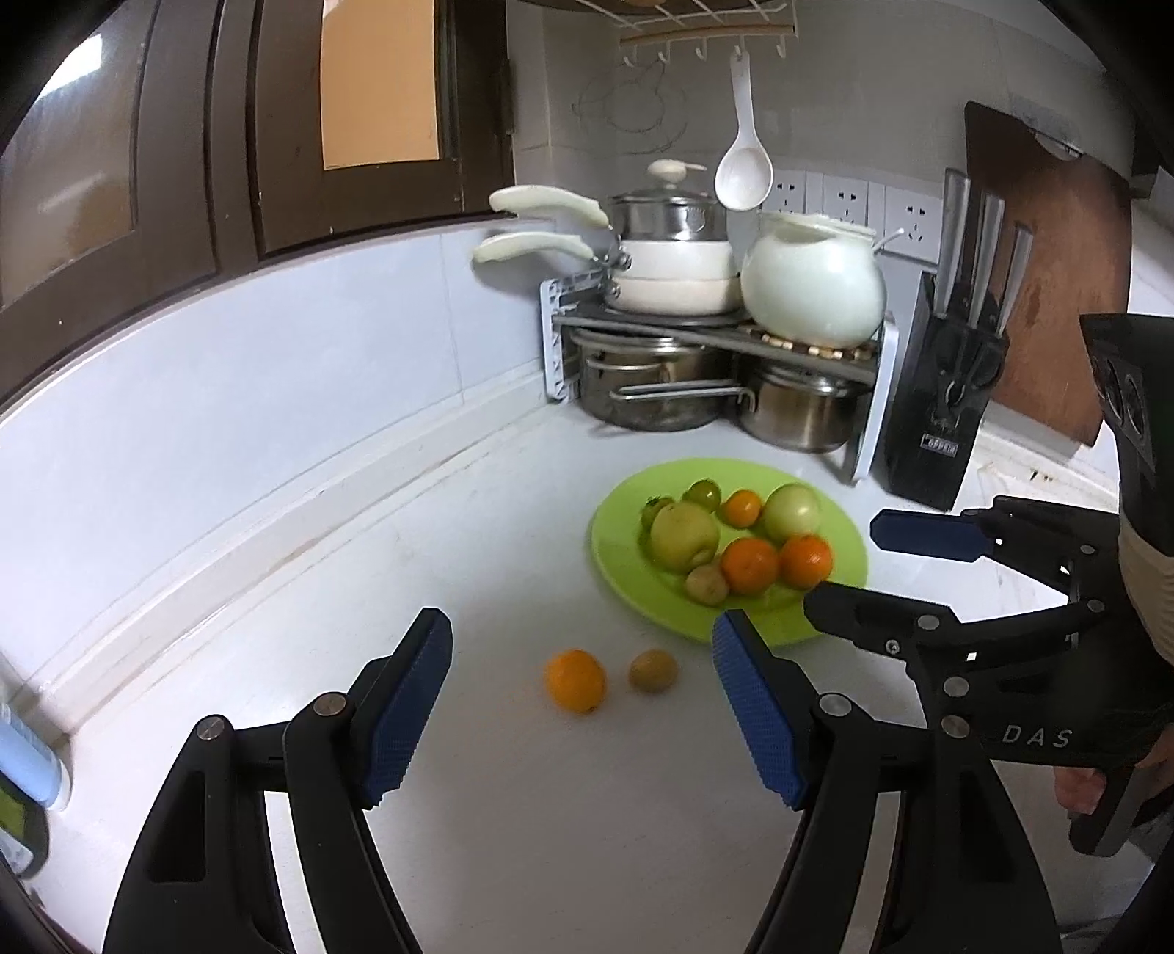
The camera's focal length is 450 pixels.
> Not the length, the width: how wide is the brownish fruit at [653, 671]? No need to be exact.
29 millimetres
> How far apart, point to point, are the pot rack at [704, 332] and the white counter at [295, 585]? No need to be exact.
452 millimetres
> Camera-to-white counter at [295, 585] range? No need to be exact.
325 millimetres
